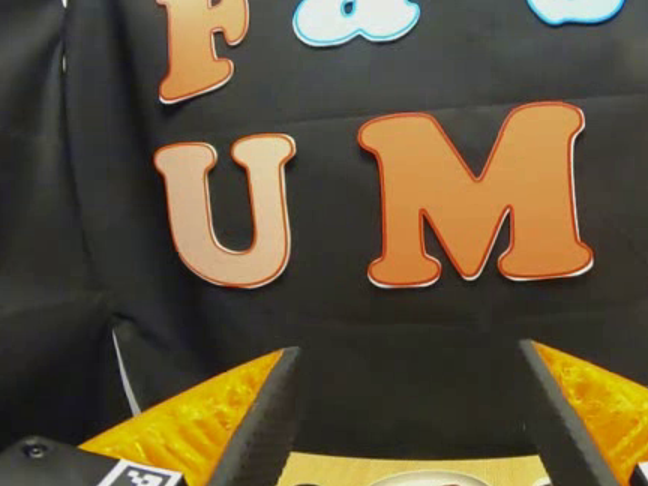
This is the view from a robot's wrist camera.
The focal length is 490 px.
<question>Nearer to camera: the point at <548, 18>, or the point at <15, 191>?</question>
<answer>The point at <548, 18> is the nearer one.</answer>
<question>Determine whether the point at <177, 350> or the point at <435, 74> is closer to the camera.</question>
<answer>The point at <435, 74> is in front.</answer>
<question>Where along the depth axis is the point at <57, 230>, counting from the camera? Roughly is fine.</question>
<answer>907 mm or so.</answer>
